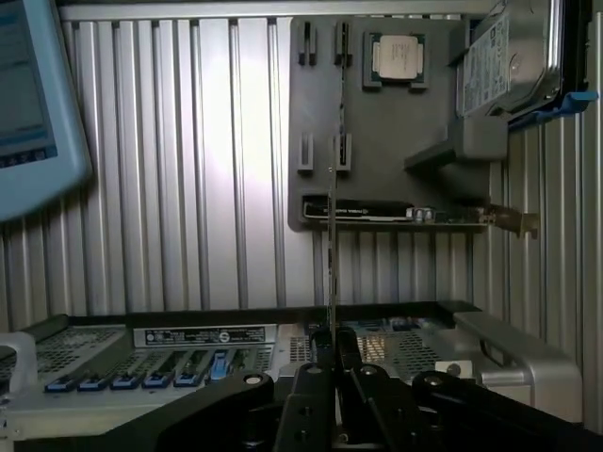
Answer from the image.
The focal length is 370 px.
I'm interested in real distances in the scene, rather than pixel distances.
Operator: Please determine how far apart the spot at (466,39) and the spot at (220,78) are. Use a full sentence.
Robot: From the spot at (466,39) to the spot at (220,78) it is 23.8 cm.
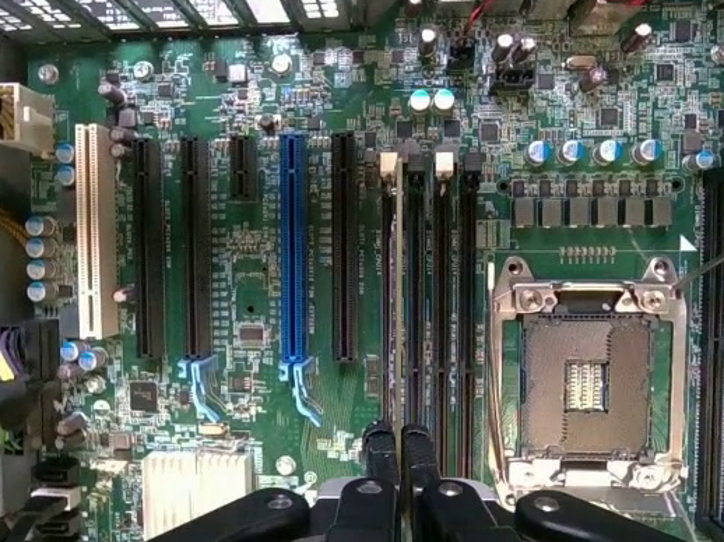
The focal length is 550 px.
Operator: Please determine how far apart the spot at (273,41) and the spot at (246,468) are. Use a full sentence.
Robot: From the spot at (273,41) to the spot at (246,468) it is 17.4 cm.
